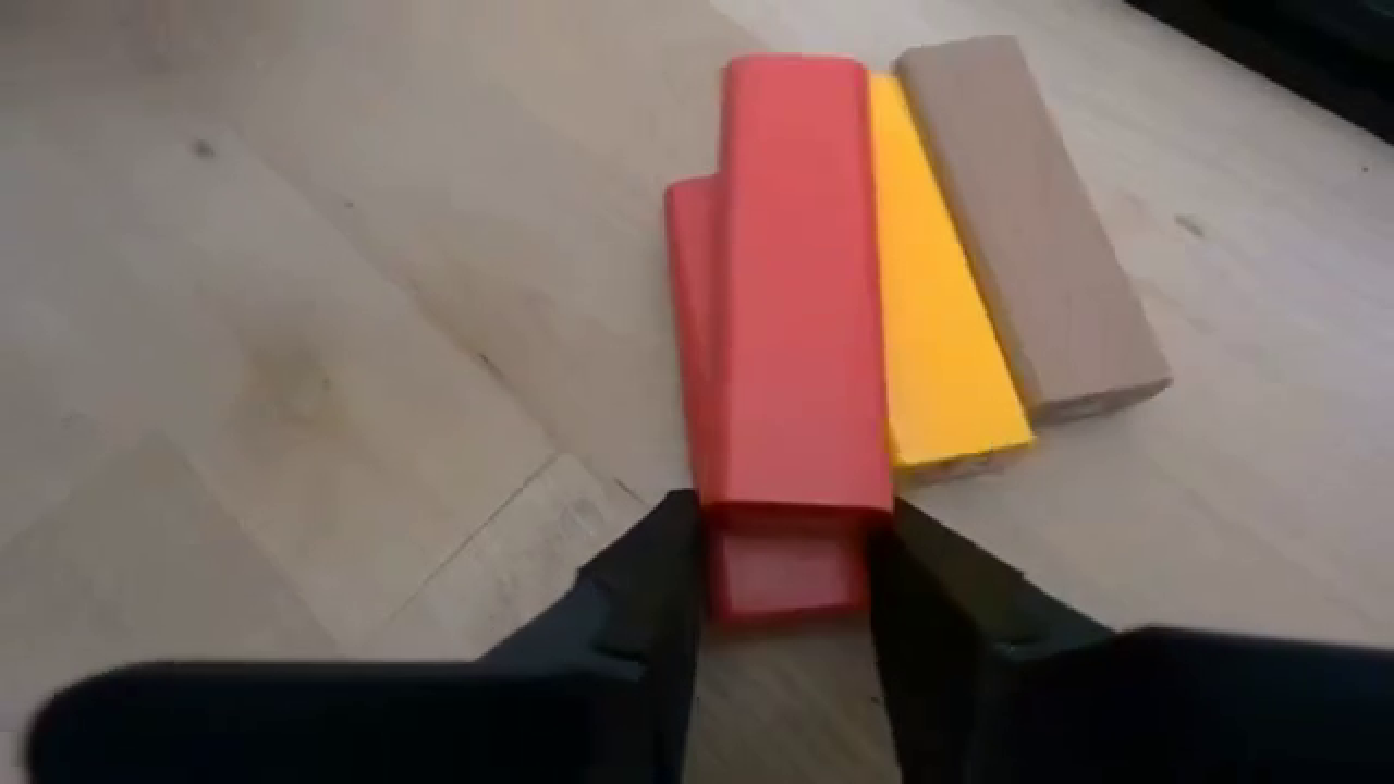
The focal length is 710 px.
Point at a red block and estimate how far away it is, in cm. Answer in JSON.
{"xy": [796, 469], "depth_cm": 9.1}
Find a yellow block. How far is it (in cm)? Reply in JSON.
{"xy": [955, 406], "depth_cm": 10.9}
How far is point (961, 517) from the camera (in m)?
0.117
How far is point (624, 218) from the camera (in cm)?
14.1
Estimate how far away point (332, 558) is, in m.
0.117
